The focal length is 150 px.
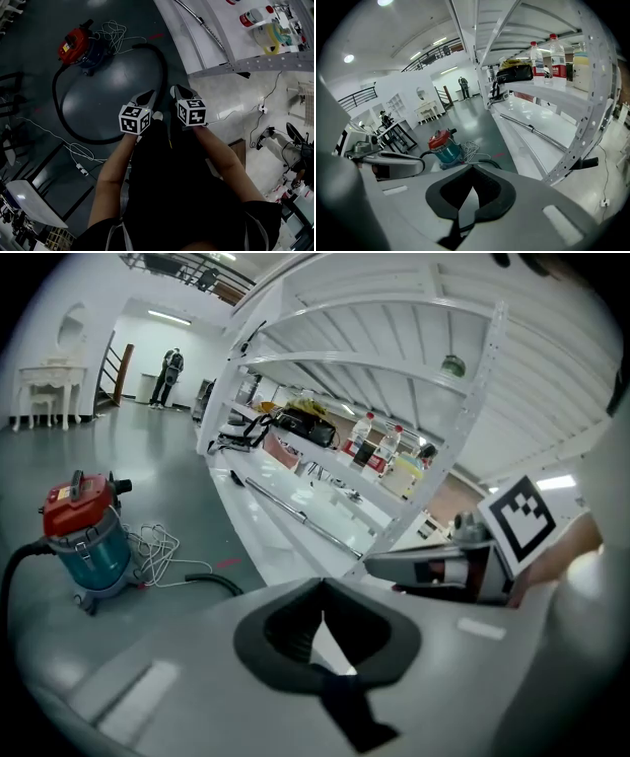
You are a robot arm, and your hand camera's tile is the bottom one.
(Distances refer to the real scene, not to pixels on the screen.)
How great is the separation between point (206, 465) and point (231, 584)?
1.416 m

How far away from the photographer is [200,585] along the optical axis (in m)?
0.592

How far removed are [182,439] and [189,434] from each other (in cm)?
38.2

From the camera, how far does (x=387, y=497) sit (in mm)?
425

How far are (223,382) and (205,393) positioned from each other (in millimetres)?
3582

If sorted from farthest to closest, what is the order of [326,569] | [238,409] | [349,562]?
[238,409] > [349,562] > [326,569]

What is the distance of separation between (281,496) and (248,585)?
0.538m

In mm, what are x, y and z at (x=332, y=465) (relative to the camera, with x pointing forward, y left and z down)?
(534, -62, -142)

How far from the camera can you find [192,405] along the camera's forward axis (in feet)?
11.076

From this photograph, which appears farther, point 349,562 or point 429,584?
point 349,562

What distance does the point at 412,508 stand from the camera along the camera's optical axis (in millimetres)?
383

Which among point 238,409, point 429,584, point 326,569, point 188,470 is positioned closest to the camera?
point 429,584

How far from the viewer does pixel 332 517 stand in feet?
3.312

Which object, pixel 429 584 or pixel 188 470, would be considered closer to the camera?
pixel 429 584

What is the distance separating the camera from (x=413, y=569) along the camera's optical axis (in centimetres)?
12.2

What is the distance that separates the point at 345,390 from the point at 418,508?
978 mm

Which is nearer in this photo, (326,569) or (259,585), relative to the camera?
(326,569)

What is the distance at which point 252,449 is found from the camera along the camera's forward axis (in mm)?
1444

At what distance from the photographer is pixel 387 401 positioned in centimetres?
72.9

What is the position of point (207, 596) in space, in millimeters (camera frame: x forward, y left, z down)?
(571, 501, 427)

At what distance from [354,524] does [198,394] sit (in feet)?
17.898

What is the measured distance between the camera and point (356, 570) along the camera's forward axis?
0.498 metres

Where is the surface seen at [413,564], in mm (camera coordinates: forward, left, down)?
(122, -91, 56)
